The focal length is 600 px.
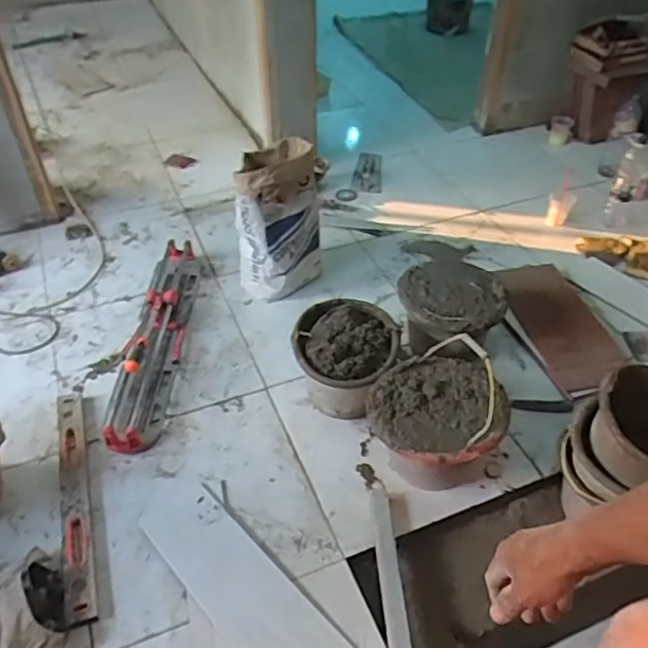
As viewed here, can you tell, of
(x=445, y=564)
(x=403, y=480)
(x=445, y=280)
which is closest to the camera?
(x=445, y=564)

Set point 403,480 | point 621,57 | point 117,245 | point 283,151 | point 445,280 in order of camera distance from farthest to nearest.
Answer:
point 621,57 > point 117,245 > point 283,151 > point 445,280 > point 403,480

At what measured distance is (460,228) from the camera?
87.16 inches

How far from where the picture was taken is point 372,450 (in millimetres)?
1466

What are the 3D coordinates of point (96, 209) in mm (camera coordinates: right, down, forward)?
(-882, -446, 2340)

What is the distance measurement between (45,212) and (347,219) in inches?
45.40

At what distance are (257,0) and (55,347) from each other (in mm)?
1508

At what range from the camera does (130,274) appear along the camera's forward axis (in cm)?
204.3

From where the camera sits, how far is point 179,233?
2233 millimetres

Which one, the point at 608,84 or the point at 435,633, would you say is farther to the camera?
the point at 608,84

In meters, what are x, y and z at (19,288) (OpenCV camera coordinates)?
(-0.995, -0.116, 1.970)

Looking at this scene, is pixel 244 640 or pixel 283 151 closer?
pixel 244 640

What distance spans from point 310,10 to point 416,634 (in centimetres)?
214.7

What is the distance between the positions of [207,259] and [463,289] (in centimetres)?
94.9

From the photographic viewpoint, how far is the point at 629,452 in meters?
1.074

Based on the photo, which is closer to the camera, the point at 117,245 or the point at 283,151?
the point at 283,151

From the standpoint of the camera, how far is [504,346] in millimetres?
1771

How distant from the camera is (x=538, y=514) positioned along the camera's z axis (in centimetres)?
140.1

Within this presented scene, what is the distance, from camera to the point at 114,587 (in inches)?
48.37

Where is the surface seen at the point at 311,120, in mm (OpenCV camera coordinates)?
(-53, -880, 2602)

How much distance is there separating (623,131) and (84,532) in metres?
2.215

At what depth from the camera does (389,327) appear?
60.30 inches

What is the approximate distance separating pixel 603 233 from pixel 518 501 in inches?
46.48
